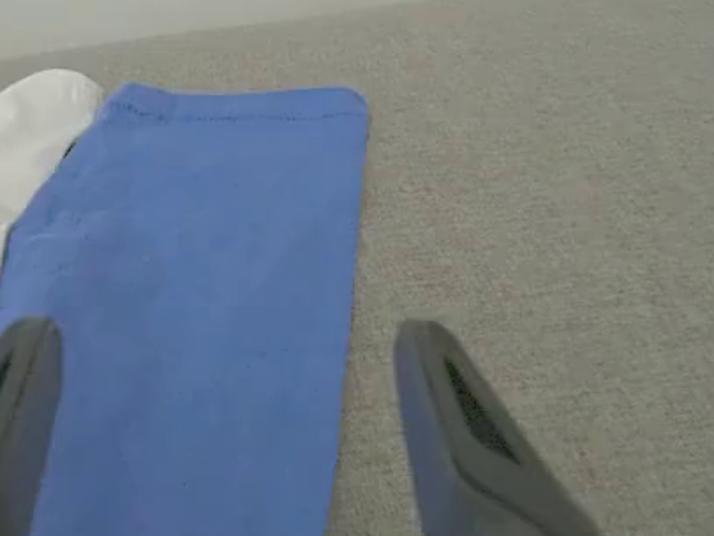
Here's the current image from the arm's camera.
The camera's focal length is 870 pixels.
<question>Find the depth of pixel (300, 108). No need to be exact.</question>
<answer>33 centimeters</answer>
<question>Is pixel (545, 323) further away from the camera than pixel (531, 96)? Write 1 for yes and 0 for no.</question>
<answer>0</answer>
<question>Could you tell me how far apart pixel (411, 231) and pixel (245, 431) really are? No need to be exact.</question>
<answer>9 centimeters</answer>
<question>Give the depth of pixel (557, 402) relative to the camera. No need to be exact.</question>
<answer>23 centimeters</answer>
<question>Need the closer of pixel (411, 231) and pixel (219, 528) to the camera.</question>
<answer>pixel (219, 528)</answer>
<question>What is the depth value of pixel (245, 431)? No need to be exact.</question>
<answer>21 centimeters</answer>
